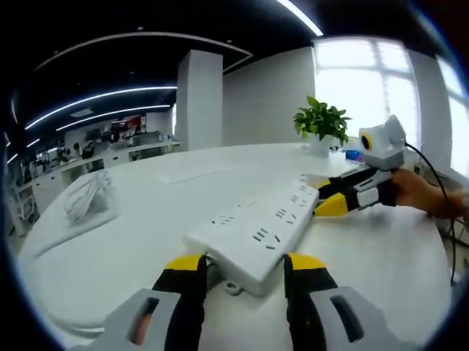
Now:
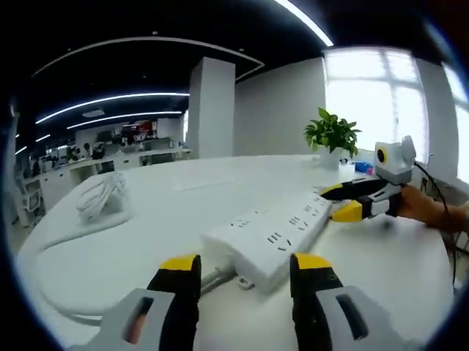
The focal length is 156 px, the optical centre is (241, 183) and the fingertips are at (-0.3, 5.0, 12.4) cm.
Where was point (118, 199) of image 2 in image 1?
[103, 198]
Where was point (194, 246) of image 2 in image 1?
[178, 247]
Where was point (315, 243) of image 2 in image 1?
[304, 238]
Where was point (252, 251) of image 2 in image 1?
[237, 252]
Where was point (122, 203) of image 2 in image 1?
[107, 202]
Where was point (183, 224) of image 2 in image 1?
[169, 220]
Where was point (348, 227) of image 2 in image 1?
[337, 220]
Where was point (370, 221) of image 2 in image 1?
[361, 212]
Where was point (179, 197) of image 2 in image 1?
[165, 191]
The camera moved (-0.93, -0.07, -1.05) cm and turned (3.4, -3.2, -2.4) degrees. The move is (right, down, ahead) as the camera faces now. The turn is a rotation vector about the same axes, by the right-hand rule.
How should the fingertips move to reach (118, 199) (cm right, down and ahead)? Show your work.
In image 1: (103, 198)
Lens distortion: too large to triangulate
Estimated depth ≈ 23.7 cm
Right of the camera ≈ -24.5 cm
Down from the camera ≈ 3.3 cm
Offset = (right, down, depth) - fingertips = (-24.5, 3.3, 23.7) - (-0.3, 5.0, 12.4) = (-24.2, -1.7, 11.3) cm
Would the fingertips close on that exact spot? no
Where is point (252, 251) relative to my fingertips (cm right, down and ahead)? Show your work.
In image 1: (237, 252)
Lens distortion: too large to triangulate
Estimated depth ≈ 11.1 cm
Right of the camera ≈ 0.9 cm
Down from the camera ≈ 5.2 cm
Offset = (right, down, depth) - fingertips = (0.9, 5.2, 11.1) - (-0.3, 5.0, 12.4) = (1.2, 0.2, -1.3) cm
Would the fingertips close on that exact spot? yes
